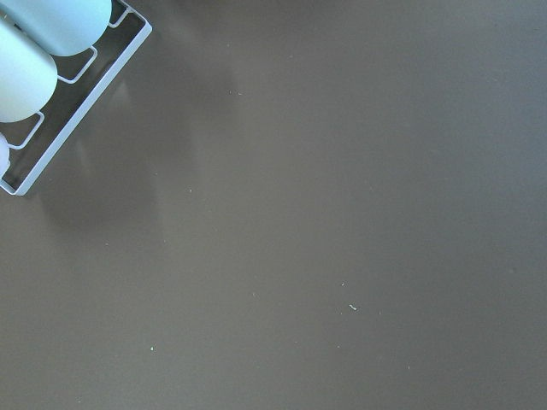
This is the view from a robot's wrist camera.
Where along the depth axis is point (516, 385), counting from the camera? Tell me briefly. From the lens, point (516, 385) is about 38.0 cm away.
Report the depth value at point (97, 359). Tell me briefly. Point (97, 359) lies at roughly 40.8 cm from the camera.
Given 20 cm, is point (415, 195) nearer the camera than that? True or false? False
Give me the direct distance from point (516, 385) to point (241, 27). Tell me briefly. A string stretched from point (516, 385) to point (241, 27) would measure 44.8 cm.
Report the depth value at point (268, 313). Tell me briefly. From where the picture was taken, point (268, 313) is about 39.8 cm away.
